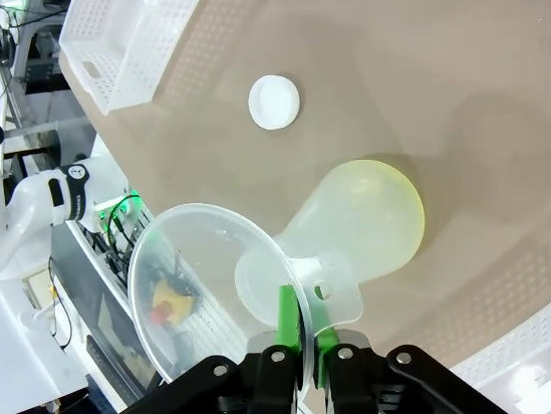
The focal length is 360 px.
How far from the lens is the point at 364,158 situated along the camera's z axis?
0.317 meters

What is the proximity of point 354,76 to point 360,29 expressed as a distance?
0.143ft

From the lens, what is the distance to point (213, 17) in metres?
0.375

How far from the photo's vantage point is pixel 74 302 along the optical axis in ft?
3.498

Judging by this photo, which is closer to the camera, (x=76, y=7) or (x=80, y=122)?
(x=76, y=7)

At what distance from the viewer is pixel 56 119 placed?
2605mm

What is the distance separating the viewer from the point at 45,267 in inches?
95.48

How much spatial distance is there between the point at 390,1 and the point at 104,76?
385mm

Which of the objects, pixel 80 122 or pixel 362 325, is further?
pixel 80 122

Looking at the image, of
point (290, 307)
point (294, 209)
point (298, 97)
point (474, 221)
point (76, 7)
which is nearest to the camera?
point (290, 307)

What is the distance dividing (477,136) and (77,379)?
1233 millimetres

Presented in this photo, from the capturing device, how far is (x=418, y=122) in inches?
11.07

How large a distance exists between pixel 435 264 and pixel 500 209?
7.7cm

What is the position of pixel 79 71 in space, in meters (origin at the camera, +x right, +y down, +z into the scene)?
(-0.279, -0.193, 0.442)

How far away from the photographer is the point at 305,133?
0.345m

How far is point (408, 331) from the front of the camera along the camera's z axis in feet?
1.070

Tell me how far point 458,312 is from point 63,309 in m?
1.254

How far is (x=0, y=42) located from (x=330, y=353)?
6.602ft

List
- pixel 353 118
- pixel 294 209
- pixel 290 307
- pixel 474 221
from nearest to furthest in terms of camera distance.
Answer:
pixel 290 307, pixel 474 221, pixel 353 118, pixel 294 209

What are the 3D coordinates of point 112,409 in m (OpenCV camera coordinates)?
(-0.667, 0.810, 1.211)

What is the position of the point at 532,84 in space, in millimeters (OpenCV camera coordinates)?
(195, -95, 218)

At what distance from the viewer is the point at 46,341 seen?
1005 mm

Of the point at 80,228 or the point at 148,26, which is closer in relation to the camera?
the point at 148,26
